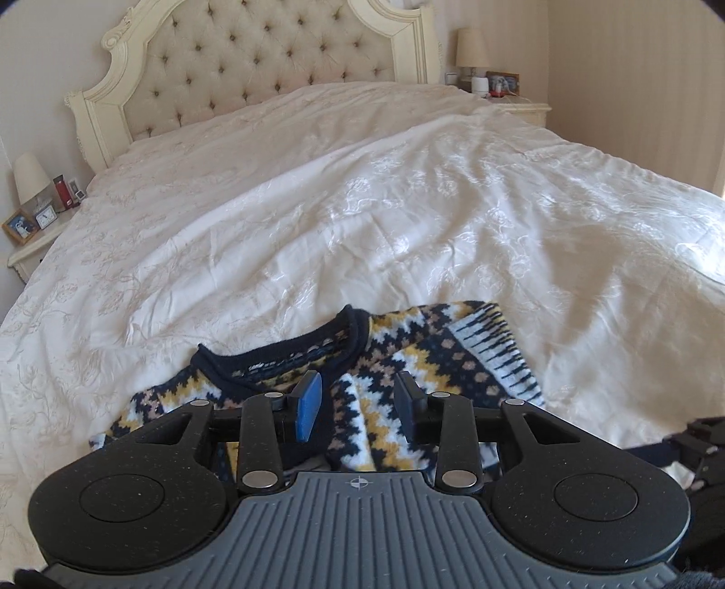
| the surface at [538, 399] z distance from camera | 282 mm |
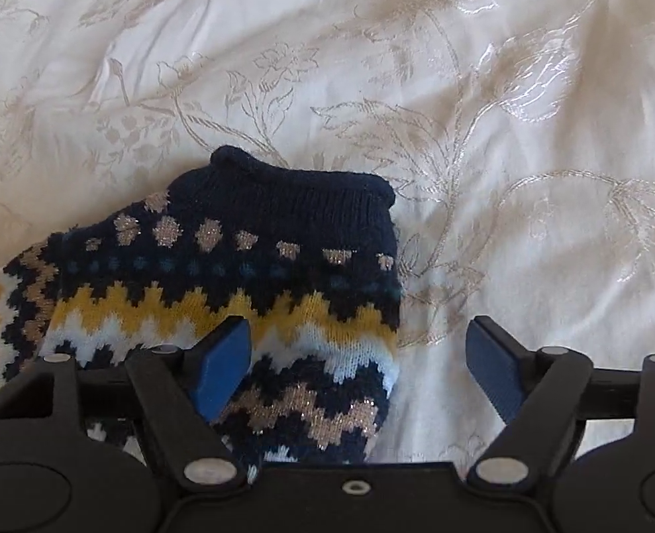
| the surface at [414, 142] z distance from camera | 198 mm |
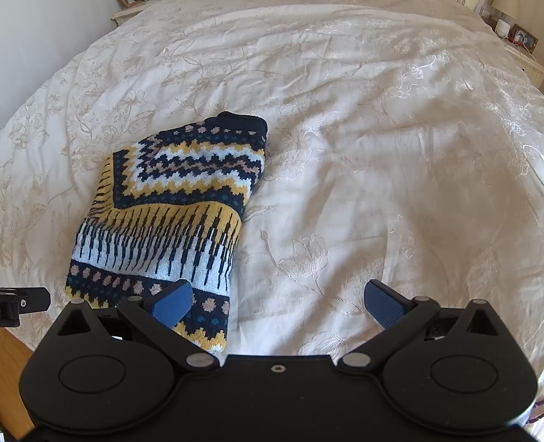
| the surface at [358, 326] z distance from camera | 222 mm |
